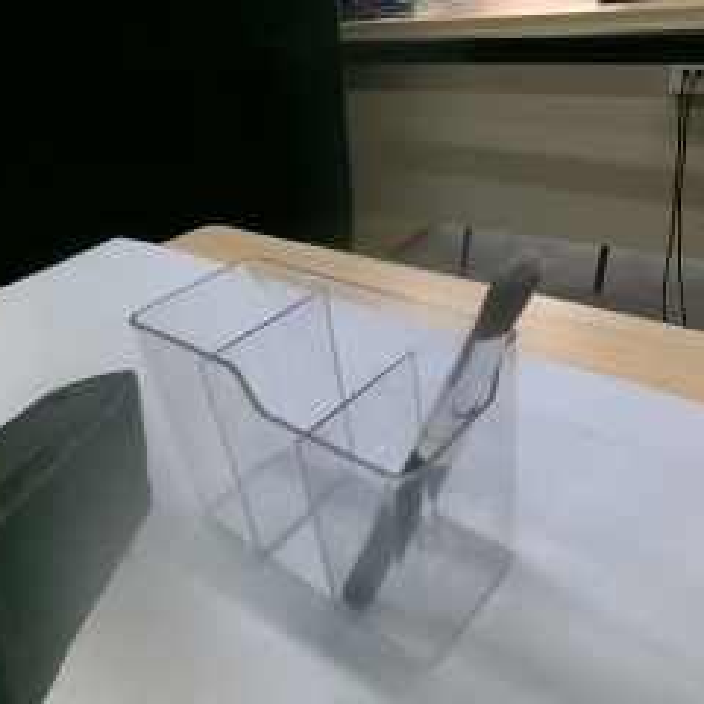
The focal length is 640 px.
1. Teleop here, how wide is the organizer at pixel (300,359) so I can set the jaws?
154 millimetres
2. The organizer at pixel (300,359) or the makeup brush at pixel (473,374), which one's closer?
the makeup brush
